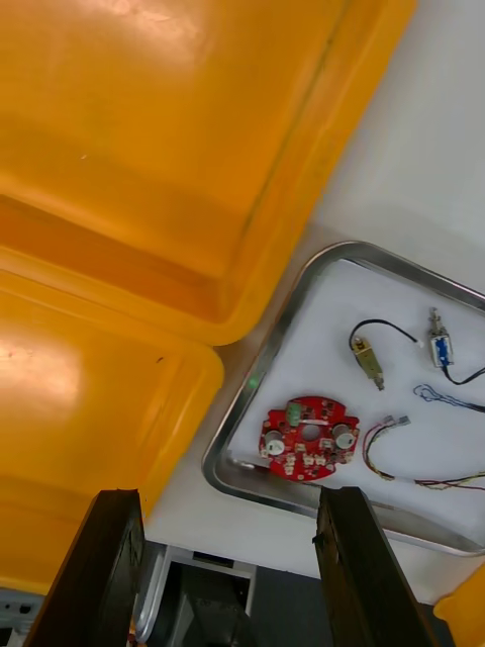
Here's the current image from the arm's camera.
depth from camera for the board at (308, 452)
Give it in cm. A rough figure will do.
roughly 37 cm
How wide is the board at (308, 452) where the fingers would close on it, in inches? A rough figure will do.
roughly 3 in
